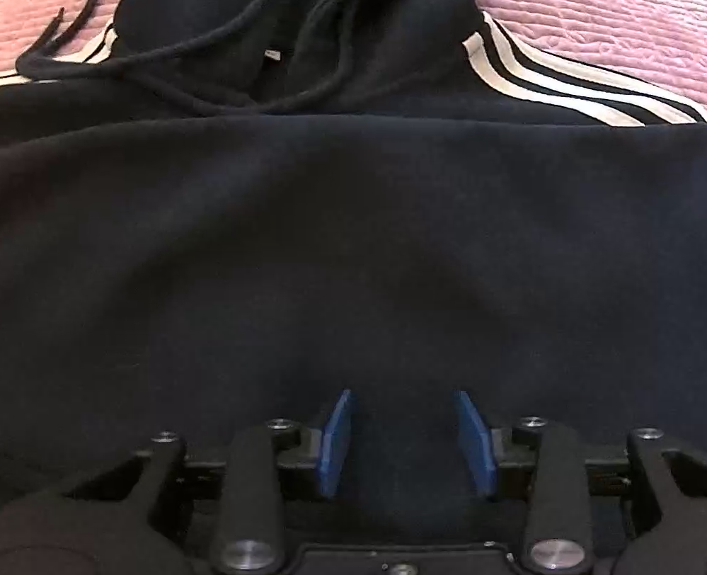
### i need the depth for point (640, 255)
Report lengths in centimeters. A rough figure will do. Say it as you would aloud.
seventeen centimetres

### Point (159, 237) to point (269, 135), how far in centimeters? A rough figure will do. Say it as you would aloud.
five centimetres

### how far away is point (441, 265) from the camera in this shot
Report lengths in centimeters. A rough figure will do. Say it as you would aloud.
seventeen centimetres

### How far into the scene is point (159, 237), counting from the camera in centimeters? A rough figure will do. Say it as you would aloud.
sixteen centimetres

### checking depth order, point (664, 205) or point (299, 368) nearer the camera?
point (299, 368)

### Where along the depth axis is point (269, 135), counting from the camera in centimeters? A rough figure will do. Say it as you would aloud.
seventeen centimetres

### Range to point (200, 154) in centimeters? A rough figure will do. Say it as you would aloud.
seventeen centimetres

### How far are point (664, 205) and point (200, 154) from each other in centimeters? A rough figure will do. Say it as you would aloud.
eighteen centimetres

